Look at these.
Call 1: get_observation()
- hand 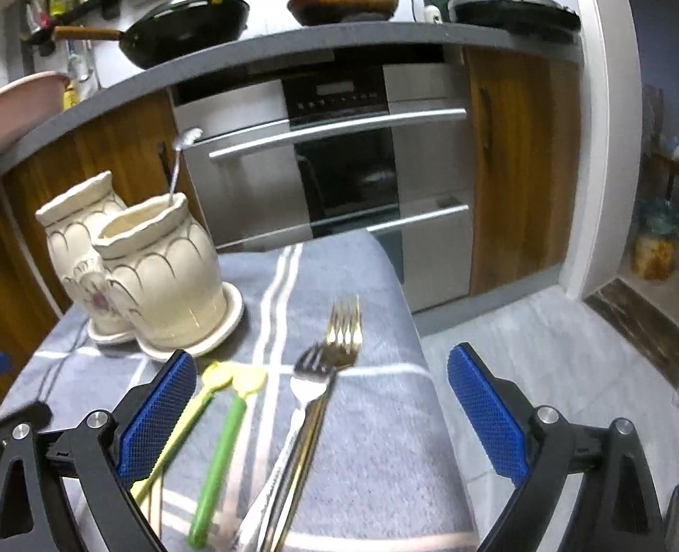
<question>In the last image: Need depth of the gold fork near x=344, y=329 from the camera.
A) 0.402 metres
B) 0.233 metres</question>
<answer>B)</answer>
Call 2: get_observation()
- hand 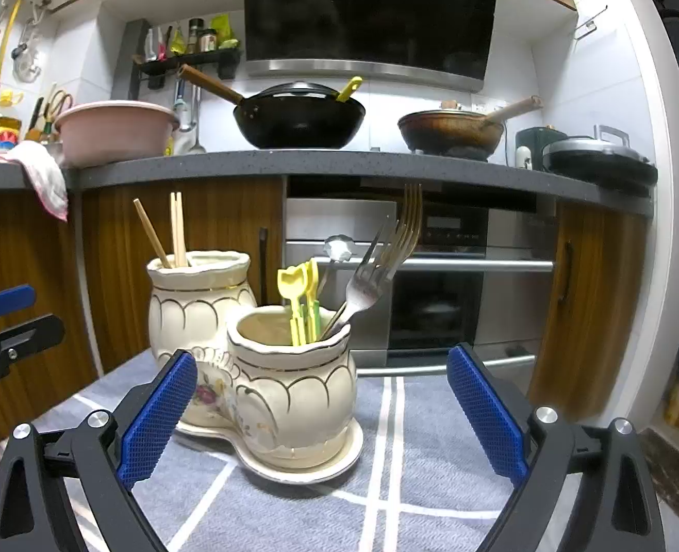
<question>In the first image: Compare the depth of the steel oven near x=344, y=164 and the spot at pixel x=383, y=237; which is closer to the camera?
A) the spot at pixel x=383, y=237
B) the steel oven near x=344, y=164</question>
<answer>B)</answer>
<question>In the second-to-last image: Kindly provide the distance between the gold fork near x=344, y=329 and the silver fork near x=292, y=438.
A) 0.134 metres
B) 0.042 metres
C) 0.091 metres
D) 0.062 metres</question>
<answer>C)</answer>
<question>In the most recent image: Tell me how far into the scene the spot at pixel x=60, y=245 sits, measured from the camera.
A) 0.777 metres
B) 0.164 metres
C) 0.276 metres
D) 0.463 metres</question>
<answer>D)</answer>
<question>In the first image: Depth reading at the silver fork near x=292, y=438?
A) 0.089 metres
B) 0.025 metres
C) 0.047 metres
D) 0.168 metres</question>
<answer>D)</answer>
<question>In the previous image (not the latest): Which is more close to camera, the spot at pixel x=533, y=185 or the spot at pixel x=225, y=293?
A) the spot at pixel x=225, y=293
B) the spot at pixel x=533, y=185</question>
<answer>A)</answer>
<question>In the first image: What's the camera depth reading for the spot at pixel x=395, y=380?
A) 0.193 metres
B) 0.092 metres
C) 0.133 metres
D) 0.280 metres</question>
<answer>A)</answer>
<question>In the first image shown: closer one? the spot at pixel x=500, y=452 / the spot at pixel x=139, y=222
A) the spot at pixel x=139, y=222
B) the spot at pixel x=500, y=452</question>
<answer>B)</answer>
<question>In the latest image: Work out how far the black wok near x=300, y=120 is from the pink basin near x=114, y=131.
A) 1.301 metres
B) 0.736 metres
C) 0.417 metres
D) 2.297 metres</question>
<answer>C)</answer>
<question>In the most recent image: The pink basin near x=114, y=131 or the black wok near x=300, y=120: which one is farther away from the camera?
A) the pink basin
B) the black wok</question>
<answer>B)</answer>
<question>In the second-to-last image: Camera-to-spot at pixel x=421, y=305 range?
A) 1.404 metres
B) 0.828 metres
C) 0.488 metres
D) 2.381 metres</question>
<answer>B)</answer>
